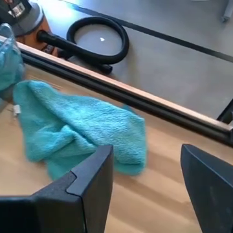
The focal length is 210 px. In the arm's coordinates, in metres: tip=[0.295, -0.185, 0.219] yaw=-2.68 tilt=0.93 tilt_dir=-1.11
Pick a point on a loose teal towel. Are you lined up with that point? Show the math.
Loose teal towel: pixel (78, 132)
Spot straight below the gripper: (137, 215)
Offset right in the image ≈ -0.094 m
Offset up in the image ≈ 0.119 m
Image right, in the arm's axes = (cos(yaw), sin(yaw)) = (cos(-2.68), sin(-2.68)) = (-0.895, -0.445)
Image up, in the arm's axes = (-sin(yaw), cos(yaw)) = (0.445, -0.895)
Move = offset right · image right + offset up · image up = -0.094 · (-0.895, -0.445) + 0.119 · (0.445, -0.895) = (0.137, -0.065) m
Target = tip + move = (0.295, -0.185) + (0.137, -0.065) = (0.432, -0.250) m
Length of the move = √(0.137² + (-0.065)²) = 0.152 m
Lined up (within 0.02 m)? 0.152 ≥ 0.02, so no
